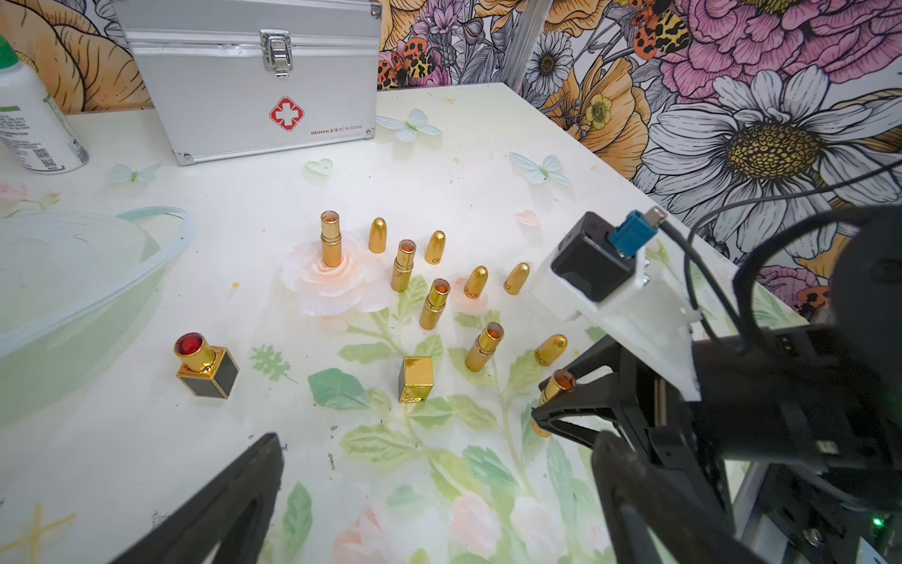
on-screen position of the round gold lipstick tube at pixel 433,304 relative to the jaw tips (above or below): above
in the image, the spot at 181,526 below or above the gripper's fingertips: below
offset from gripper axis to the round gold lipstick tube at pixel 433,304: 7 mm to the left; 68 mm down
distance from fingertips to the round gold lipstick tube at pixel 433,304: 198 mm
